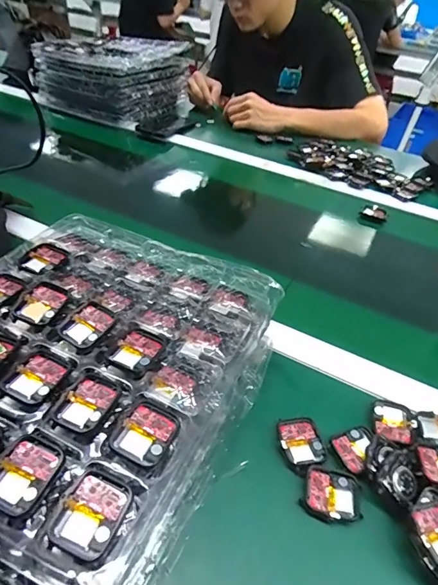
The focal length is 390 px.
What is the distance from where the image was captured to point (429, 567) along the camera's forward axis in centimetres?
27.0

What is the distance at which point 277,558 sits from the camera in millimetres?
291

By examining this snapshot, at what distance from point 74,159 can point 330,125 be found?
0.647 meters

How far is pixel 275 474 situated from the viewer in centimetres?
32.5

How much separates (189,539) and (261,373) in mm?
152

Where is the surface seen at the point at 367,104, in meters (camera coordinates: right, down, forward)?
(0.379, -0.479, 1.000)

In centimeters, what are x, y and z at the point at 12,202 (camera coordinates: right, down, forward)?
(-28.8, -12.6, 54.6)

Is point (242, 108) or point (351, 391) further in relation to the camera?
point (242, 108)

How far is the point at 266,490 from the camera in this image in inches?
12.50

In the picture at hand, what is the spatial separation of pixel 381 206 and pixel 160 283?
0.502 meters

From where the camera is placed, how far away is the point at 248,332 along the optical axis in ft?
1.136

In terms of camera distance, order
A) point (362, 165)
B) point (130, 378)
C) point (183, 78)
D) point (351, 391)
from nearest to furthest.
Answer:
point (130, 378) < point (351, 391) < point (362, 165) < point (183, 78)

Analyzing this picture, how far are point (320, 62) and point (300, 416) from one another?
105.4cm

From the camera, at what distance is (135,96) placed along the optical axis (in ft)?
2.821

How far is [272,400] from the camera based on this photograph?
14.54 inches

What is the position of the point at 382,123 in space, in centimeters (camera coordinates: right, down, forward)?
(42.6, -44.2, 102.2)

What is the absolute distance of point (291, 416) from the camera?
363 millimetres

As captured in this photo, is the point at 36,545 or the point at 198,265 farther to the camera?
the point at 198,265

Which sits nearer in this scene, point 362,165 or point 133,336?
point 133,336

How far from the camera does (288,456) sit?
1.094 ft

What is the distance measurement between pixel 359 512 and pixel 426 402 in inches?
5.45

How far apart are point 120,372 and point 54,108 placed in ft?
2.610

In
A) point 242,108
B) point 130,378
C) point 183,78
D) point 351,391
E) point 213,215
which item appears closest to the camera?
point 130,378
